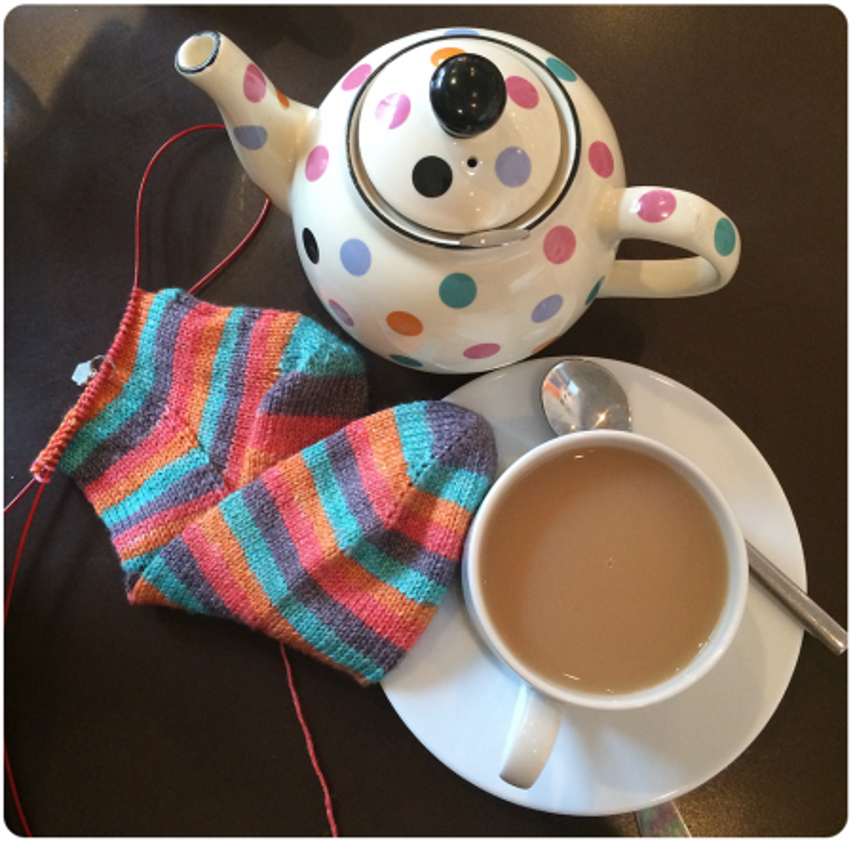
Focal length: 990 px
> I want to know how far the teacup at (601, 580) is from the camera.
Around 33.7 centimetres
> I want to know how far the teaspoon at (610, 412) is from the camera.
Around 36.2 centimetres
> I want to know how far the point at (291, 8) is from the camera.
Around 42.0 centimetres
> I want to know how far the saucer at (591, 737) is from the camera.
Around 35.7 centimetres
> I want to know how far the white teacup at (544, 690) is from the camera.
Around 31.5 centimetres
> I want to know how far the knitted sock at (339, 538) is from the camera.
Around 37.3 centimetres
